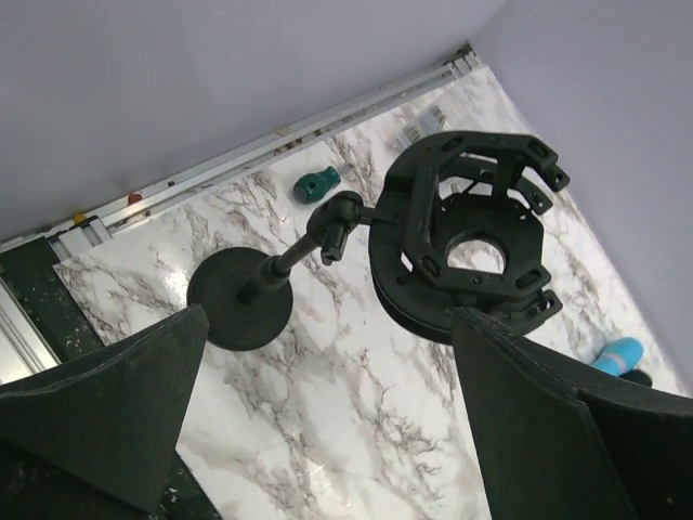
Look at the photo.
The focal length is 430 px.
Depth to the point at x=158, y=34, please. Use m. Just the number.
0.268
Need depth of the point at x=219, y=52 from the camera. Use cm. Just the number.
32.5
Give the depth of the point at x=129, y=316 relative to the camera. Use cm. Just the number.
40.4
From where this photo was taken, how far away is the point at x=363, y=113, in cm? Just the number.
60.5
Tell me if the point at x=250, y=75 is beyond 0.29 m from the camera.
yes
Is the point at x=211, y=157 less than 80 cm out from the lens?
yes
